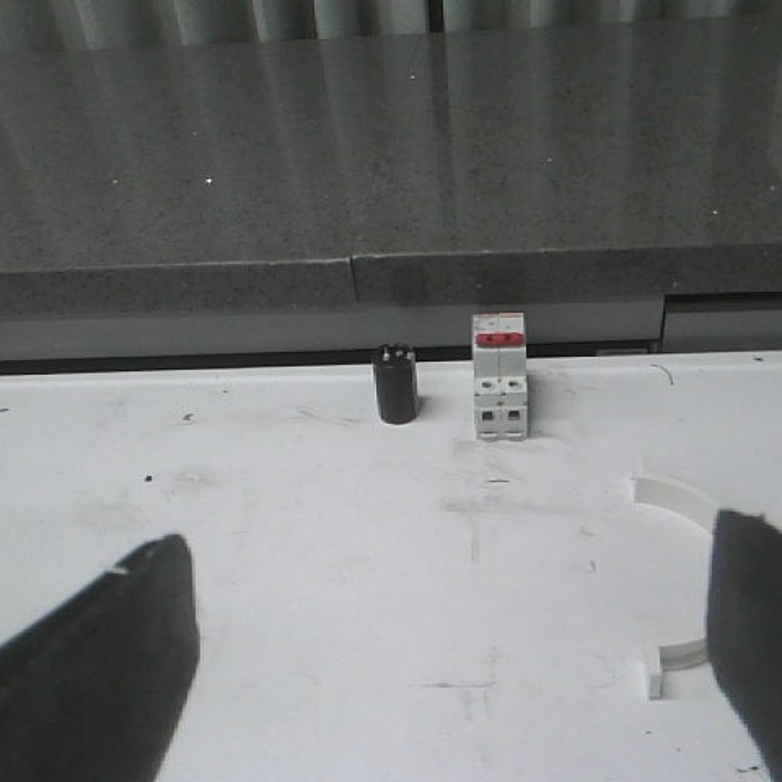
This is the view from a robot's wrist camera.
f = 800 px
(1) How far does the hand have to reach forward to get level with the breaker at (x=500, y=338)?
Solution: ~39.5 centimetres
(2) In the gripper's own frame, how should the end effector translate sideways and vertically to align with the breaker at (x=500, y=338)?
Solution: Right: 3.2 centimetres / down: 9.0 centimetres
